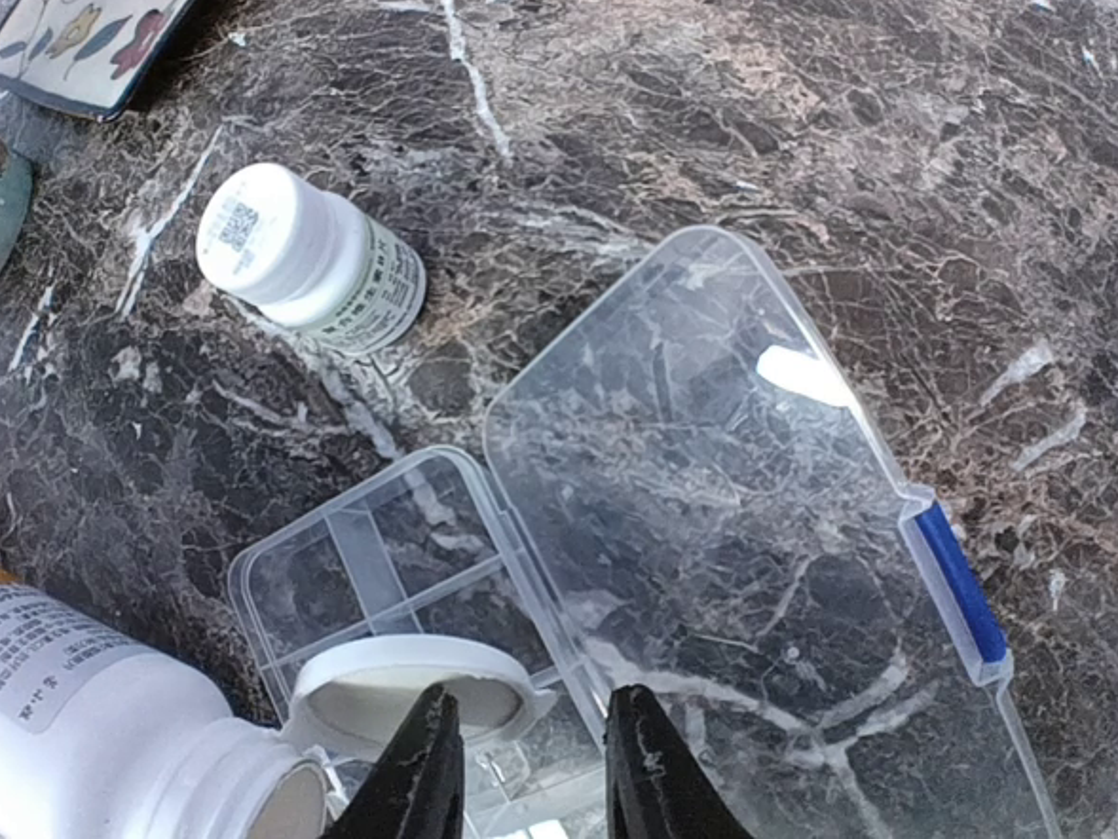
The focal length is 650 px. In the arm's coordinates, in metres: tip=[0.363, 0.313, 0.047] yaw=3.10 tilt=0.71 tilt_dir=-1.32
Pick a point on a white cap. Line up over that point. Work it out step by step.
White cap: at (357, 688)
Spot straight below the gripper: (576, 672)
Gap right in the picture ≈ -0.026 m
Gap up in the picture ≈ 0.004 m
Picture right, in the arm's axes = (cos(yaw), sin(yaw)) = (cos(3.10), sin(3.10)) = (-0.999, 0.042)
Picture up, in the arm's axes = (-sin(yaw), cos(yaw)) = (-0.042, -0.999)
Move = gap right × picture right + gap up × picture up = -0.026 × (-0.999, 0.042) + 0.004 × (-0.042, -0.999) = (0.026, -0.005) m
New position = tip + move = (0.363, 0.313) + (0.026, -0.005) = (0.389, 0.308) m
Distance to move = √(0.026² + (-0.005)²) = 0.026 m
Lined up before moving (within 0.02 m)? 0.026 ≥ 0.02, so no
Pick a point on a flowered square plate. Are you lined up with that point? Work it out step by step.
Flowered square plate: at (88, 23)
Spot straight below the gripper: (576, 672)
Gap right in the picture ≈ -0.218 m
Gap up in the picture ≈ 0.245 m
Picture right, in the arm's axes = (cos(yaw), sin(yaw)) = (cos(3.10), sin(3.10)) = (-0.999, 0.042)
Picture up, in the arm's axes = (-sin(yaw), cos(yaw)) = (-0.042, -0.999)
Move = gap right × picture right + gap up × picture up = -0.218 × (-0.999, 0.042) + 0.245 × (-0.042, -0.999) = (0.207, -0.254) m
New position = tip + move = (0.363, 0.313) + (0.207, -0.254) = (0.570, 0.059) m
Distance to move = √(0.207² + (-0.254)²) = 0.328 m
Lined up (within 0.02 m)? 0.328 ≥ 0.02, so no
